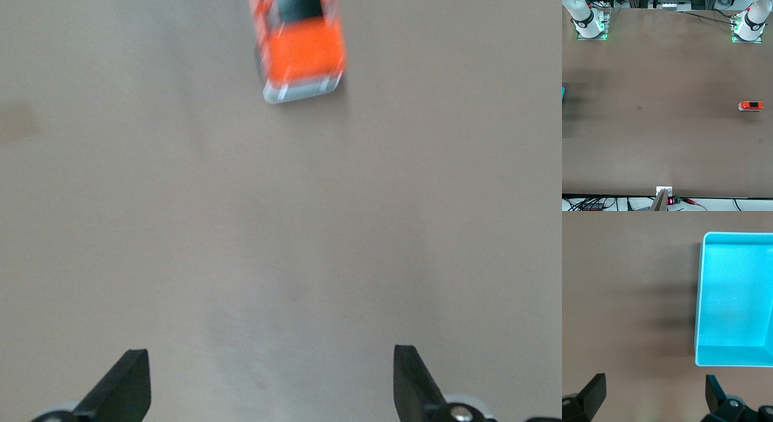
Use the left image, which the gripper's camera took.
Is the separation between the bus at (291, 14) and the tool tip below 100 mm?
No
